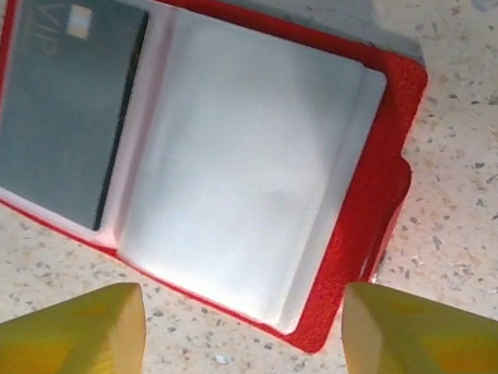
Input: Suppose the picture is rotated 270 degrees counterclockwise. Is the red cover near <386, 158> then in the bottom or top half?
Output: Bottom
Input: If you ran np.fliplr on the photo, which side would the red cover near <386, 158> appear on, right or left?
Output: Left
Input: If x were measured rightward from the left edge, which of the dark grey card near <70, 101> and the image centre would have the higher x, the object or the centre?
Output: The centre
